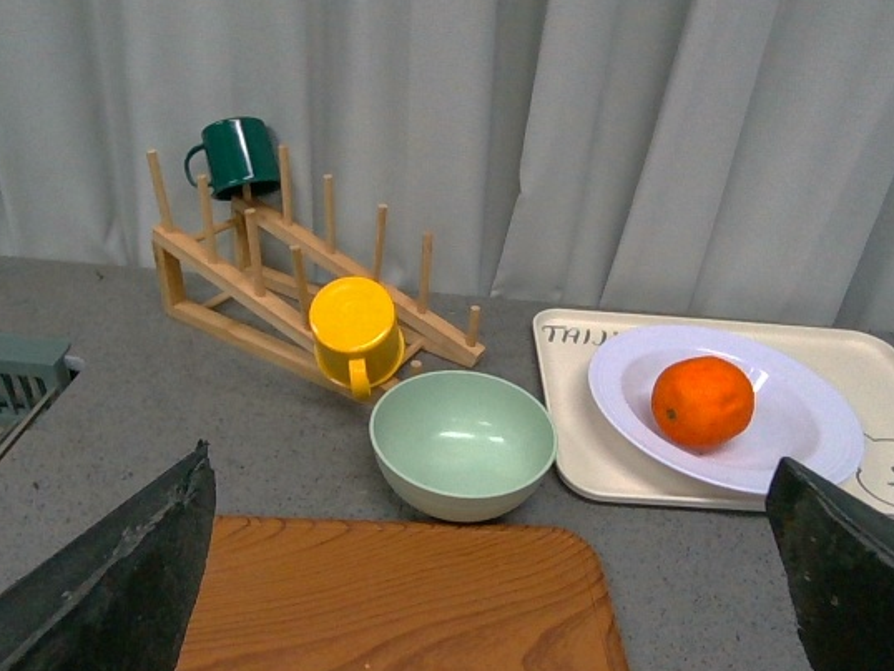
(1) How far does the hand need to go straight ahead to be even with the wooden board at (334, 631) (cm)? Roughly is fine. Tell me briefly.
Solution: Approximately 18 cm.
(2) What's the lateral misalignment of the wooden board relative to the jaws (cm)? Roughly is fine. Tell me briefly.
Solution: My estimate is 6 cm left.
(3) Point the gripper at the wooden board: going by the camera picture, up or down? Tell me briefly.
Solution: Down.
